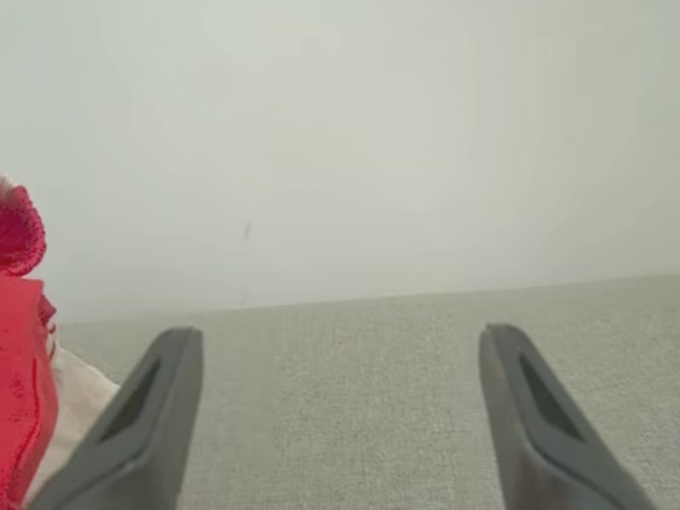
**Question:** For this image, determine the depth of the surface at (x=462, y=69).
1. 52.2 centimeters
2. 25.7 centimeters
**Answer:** 1.

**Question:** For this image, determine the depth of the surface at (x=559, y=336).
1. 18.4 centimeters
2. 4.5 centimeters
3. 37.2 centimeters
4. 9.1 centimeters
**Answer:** 3.

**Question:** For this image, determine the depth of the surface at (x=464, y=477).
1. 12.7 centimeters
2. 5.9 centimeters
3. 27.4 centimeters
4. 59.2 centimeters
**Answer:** 3.

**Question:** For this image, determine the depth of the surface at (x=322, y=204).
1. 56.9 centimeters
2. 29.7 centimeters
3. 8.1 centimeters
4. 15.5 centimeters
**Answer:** 1.

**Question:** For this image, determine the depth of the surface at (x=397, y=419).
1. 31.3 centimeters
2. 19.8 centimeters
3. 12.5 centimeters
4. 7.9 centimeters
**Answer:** 1.

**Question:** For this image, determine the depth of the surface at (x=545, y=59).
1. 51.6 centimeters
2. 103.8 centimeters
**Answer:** 1.

